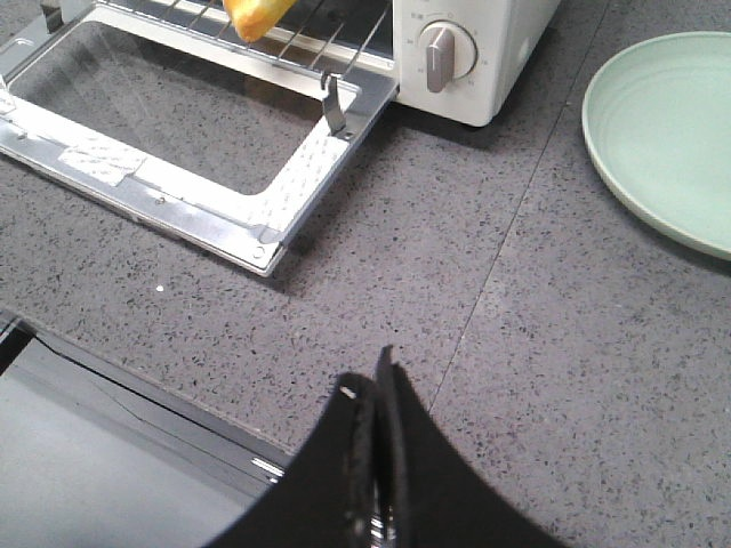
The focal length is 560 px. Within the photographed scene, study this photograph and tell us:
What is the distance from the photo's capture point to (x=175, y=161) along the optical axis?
0.398 m

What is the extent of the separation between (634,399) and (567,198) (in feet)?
0.435

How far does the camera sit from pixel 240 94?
0.433 metres

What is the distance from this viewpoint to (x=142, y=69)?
1.487 feet

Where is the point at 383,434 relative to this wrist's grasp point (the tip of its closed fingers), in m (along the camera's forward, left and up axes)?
(-0.026, 0.000, 0.004)

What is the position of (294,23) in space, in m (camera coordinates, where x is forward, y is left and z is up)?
(0.408, 0.049, 0.171)

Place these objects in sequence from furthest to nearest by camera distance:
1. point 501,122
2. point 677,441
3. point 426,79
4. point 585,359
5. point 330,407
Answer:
point 501,122, point 426,79, point 585,359, point 677,441, point 330,407

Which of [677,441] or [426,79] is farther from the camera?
[426,79]

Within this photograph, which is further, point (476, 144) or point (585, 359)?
point (476, 144)

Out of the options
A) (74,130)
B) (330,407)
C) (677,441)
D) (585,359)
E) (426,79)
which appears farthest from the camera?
(74,130)

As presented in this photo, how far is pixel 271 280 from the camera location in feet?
1.116

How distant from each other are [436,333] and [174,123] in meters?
0.252

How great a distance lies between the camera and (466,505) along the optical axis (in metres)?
0.068

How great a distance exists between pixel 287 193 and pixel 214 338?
93mm

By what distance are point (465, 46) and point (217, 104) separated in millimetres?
202

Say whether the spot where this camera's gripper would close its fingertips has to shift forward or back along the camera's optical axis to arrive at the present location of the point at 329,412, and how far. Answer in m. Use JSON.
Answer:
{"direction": "back", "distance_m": 0.022}

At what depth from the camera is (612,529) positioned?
258 millimetres

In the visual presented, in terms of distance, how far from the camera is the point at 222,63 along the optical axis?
398 millimetres

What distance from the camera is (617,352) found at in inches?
11.97

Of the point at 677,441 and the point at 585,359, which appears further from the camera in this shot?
the point at 585,359

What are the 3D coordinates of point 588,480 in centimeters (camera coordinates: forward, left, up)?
(27.0, -10.8, -10.4)

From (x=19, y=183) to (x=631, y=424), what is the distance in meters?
0.411

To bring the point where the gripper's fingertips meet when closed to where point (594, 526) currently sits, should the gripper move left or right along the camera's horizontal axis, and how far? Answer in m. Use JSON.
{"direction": "right", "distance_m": 0.103}

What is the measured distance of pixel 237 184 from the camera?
38.3 centimetres

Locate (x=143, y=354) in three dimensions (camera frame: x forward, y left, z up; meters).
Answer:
(0.318, 0.123, -0.053)

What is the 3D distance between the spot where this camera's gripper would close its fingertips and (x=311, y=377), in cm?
19.4

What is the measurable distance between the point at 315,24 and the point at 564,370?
11.41 inches
